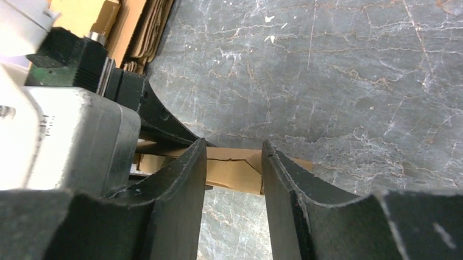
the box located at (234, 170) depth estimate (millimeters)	175
